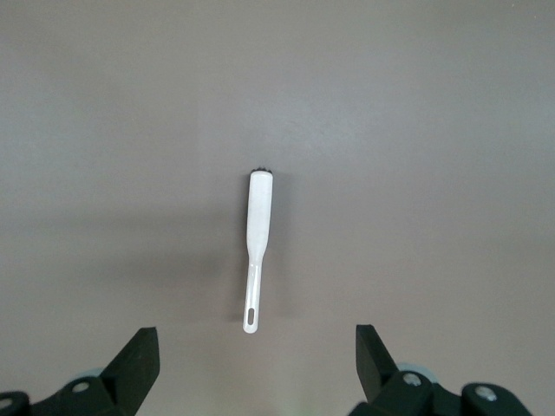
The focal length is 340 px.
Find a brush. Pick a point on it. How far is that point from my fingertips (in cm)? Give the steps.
Where the fingertips would meet: at (257, 331), depth ≈ 16.4 cm
Brush: at (259, 217), depth ≈ 58.0 cm
Forward = object depth - fingertip depth = 58.0 - 16.4 = 41.6 cm
Right of the fingertips ≈ -2.4 cm
Down from the fingertips ≈ -4.5 cm
Straight-line distance = sqrt(forward^2 + right^2 + down^2) = sqrt(41.6^2 + (-2.4)^2 + (-4.5)^2) = 41.9 cm
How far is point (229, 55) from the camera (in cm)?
58.1
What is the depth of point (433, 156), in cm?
62.9
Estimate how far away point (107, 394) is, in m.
0.100
